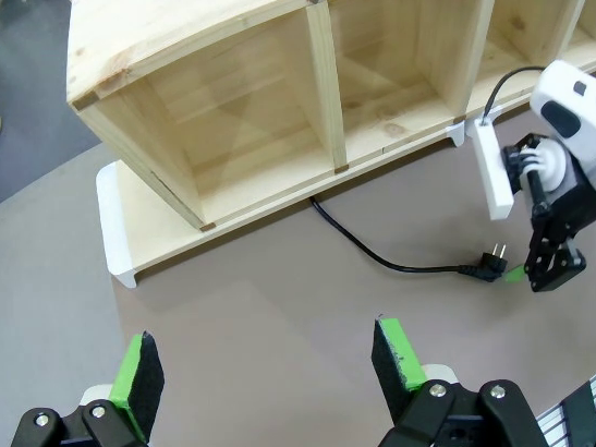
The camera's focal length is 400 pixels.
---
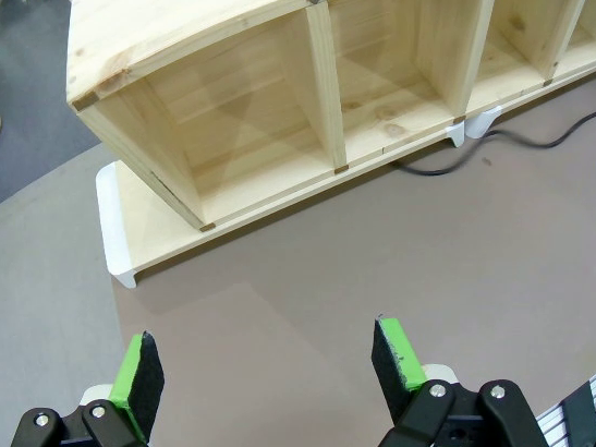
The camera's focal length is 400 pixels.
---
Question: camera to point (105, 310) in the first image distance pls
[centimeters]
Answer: around 156.8 cm

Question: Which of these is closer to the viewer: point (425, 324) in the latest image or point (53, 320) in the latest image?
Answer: point (425, 324) in the latest image

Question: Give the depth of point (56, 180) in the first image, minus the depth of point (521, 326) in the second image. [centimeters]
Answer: 143.3 cm

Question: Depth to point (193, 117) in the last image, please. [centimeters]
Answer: around 57.2 cm

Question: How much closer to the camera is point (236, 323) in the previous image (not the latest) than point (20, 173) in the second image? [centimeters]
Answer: 144.6 cm

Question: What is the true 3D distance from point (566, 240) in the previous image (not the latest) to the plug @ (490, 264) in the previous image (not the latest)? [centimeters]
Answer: around 16.3 cm

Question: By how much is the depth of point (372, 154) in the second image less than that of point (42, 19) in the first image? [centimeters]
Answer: 215.8 cm

